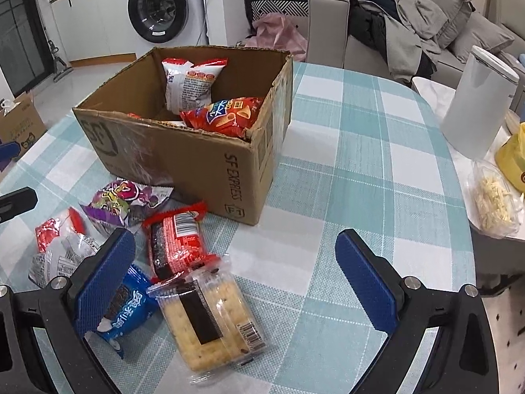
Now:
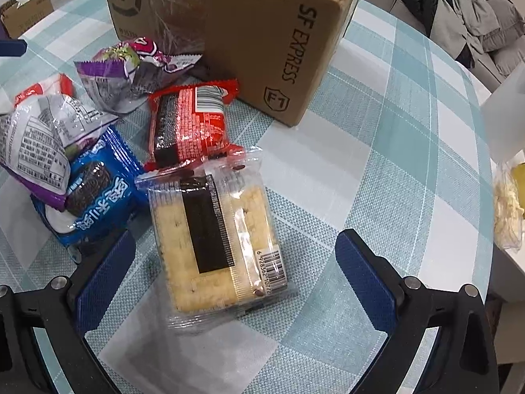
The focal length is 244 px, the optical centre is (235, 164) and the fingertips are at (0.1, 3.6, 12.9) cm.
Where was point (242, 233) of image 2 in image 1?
[224, 315]
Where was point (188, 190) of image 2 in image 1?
[182, 293]
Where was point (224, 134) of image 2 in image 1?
[200, 248]
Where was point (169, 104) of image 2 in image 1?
[157, 233]
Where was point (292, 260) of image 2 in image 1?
[269, 325]
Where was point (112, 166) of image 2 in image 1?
[128, 283]
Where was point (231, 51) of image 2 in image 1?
[192, 184]
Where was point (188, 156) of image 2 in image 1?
[178, 270]
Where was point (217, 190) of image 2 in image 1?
[201, 290]
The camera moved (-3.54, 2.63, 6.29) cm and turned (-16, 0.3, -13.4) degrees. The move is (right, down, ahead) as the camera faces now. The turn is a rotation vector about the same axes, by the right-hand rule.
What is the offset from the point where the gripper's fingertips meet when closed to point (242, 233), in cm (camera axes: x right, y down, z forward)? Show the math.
Match in image 1: (224, 315)
Lens distortion: too large to triangulate
Estimated depth ≈ 13.1 cm
Right of the camera = (x − centre x) × depth / focal length = (242 − 235) × 13.1 / 244 = 0.4 cm
Down from the camera = (y − centre y) × depth / focal length = (233 − 164) × 13.1 / 244 = 3.7 cm
Offset = (right, down, depth) − fingertips = (0.4, 3.7, 13.1) − (0.1, 3.6, 12.9) = (0.3, 0.1, 0.2) cm
Between the fingers? yes
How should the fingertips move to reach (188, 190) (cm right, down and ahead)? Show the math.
Match in image 1: (182, 293)
Lens distortion: too large to triangulate
Estimated depth ≈ 13.6 cm
Right of the camera = (x − centre x) × depth / focal length = (188 − 235) × 13.6 / 244 = -2.6 cm
Down from the camera = (y − centre y) × depth / focal length = (190 − 164) × 13.6 / 244 = 1.4 cm
Offset = (right, down, depth) − fingertips = (-2.6, 1.4, 13.6) − (0.1, 3.6, 12.9) = (-2.7, -2.2, 0.7) cm
Between the fingers? no
